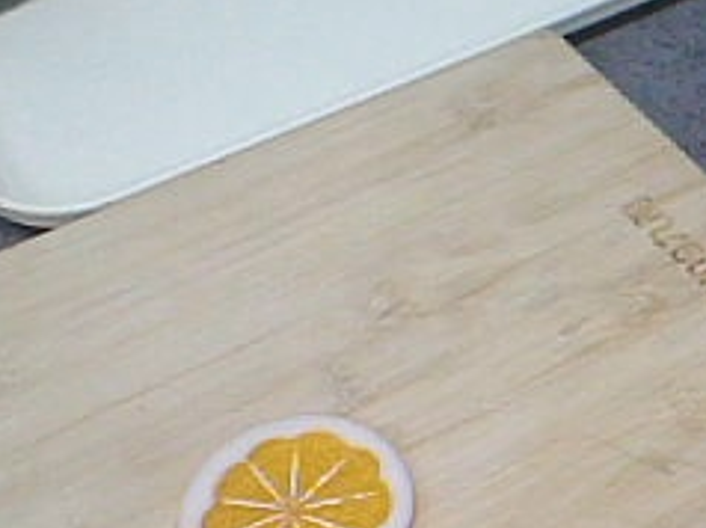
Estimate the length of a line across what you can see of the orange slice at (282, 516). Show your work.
True size: about 5.6 cm
Edges: (179, 516), (410, 516)
Size in the image = 410 - 179 = 231 px
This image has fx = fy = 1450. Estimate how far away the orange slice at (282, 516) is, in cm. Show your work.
Distance = focal length * true size / size in the image = 1450 * 5.6 / 231 = 35.2 cm
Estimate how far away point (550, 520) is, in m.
0.357
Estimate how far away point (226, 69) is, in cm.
49.3
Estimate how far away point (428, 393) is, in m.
0.384
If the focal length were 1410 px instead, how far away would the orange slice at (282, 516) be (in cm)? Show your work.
Distance = focal length * true size / size in the image = 1410 * 5.6 / 231 = 34.2 cm
